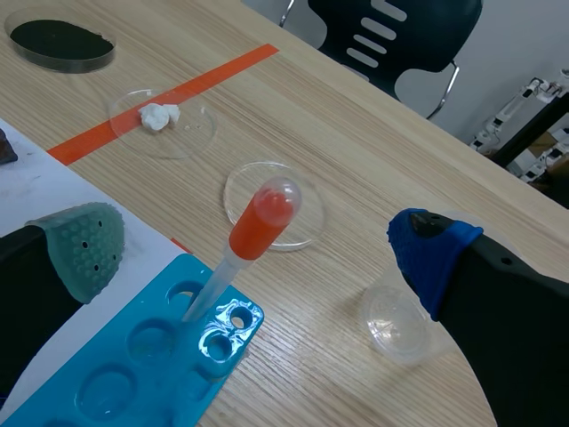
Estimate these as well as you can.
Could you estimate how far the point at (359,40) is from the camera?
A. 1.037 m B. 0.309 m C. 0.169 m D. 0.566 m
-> A. 1.037 m
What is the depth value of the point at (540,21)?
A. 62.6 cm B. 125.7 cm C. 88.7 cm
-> B. 125.7 cm
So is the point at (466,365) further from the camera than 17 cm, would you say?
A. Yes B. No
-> A. Yes
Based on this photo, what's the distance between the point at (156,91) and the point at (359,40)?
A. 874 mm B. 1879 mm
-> A. 874 mm
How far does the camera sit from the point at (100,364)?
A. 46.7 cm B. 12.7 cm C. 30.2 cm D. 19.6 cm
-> B. 12.7 cm
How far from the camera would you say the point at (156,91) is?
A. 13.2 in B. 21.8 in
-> A. 13.2 in
